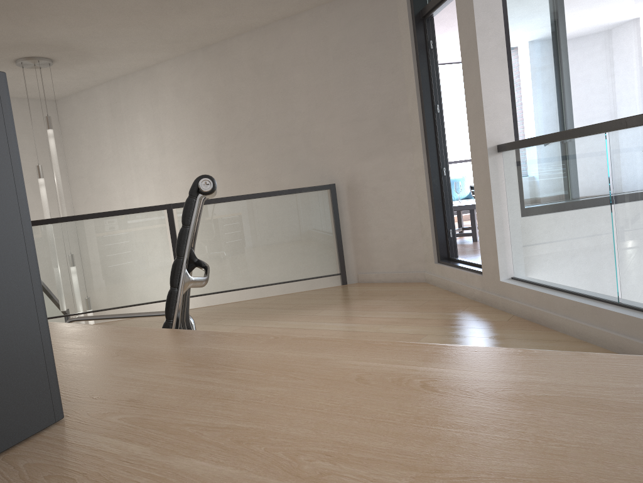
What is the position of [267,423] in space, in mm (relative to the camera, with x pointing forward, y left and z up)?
(464, 45, -151)

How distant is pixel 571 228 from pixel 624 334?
2.21 ft

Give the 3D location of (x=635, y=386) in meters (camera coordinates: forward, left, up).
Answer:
(0.45, -0.25, -0.12)

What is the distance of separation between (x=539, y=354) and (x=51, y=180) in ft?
27.6

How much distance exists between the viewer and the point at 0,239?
0.48m

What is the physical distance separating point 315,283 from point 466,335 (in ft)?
8.96

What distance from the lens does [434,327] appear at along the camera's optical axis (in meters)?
3.52

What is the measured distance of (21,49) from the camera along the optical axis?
554 centimetres

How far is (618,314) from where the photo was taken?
2.63 m

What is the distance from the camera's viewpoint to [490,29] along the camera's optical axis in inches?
142

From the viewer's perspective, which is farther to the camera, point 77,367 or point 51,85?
point 51,85

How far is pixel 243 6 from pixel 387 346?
16.6 feet

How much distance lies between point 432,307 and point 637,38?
243 centimetres

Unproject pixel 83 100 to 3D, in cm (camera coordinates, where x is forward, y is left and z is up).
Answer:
(762, 326, 193)

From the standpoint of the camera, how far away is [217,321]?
4548 millimetres

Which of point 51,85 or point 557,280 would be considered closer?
point 557,280

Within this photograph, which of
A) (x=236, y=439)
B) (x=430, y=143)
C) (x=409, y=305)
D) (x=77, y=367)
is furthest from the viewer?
(x=430, y=143)

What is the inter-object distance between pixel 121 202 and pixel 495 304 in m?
5.40

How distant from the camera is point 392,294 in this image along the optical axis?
15.6 ft

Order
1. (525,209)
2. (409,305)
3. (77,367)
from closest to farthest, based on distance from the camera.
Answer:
(77,367)
(525,209)
(409,305)

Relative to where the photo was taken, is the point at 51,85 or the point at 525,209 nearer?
the point at 525,209

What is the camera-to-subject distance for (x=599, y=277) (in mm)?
2874

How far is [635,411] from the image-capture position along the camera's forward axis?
40 cm
